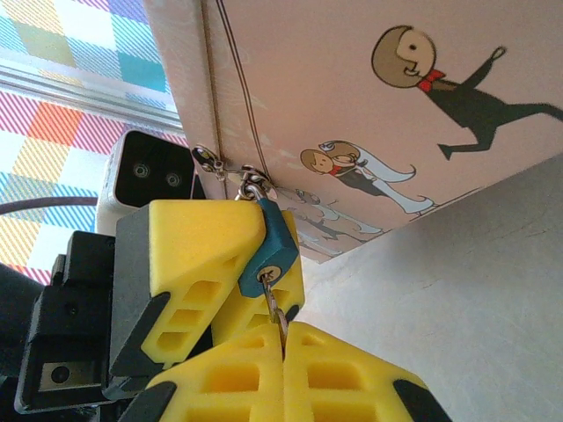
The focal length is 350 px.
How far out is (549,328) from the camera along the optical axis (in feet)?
0.445

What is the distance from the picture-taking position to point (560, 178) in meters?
0.144

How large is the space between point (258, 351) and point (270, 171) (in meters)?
0.066

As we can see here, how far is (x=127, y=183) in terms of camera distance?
0.564 feet

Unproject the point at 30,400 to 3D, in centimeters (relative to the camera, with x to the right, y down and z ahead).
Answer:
(-8.5, 6.4, 11.7)

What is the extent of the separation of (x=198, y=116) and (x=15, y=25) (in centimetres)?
72.8

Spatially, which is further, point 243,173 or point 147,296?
point 243,173

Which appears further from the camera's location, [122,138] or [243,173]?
[122,138]

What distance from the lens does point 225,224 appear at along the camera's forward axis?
10.9cm

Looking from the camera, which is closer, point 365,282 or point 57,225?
point 365,282

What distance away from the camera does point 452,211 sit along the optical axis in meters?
0.200

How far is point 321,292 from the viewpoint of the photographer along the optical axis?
35.6cm

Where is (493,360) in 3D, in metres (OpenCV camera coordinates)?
(0.098, 0.068, 0.155)

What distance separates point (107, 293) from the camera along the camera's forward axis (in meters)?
0.145

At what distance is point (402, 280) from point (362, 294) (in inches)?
2.00

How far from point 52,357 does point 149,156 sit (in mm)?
101

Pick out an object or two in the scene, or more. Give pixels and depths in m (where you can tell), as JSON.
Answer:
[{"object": "key", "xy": [277, 311]}, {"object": "padlock", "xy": [278, 239], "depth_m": 0.105}]

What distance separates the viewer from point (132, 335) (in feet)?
0.346
